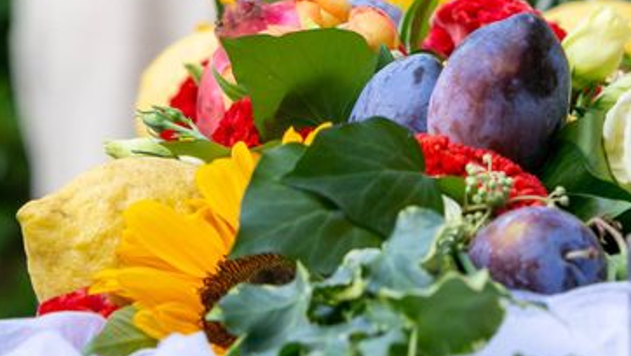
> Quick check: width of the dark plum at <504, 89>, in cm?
about 4.7 cm
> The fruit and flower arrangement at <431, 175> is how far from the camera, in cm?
about 93.2 cm
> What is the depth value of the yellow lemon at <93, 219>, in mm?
about 999 mm
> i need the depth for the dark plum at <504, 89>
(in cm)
about 94.7 cm
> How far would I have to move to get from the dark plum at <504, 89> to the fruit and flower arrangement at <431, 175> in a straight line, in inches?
about 1.7 in
